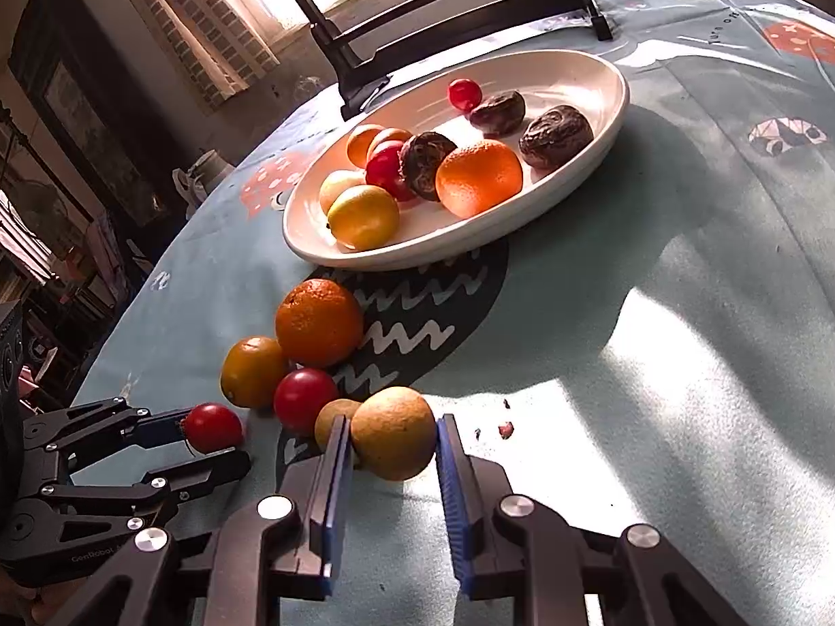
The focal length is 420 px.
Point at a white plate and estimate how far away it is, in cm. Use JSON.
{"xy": [547, 78], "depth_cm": 28.2}
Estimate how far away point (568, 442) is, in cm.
12.9
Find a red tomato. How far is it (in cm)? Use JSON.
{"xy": [302, 392], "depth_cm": 17.9}
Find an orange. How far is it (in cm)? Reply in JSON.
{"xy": [479, 177], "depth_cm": 18.7}
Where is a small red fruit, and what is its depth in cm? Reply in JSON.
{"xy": [211, 426], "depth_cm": 20.0}
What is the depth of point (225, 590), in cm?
5.2
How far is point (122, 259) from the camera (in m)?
1.713
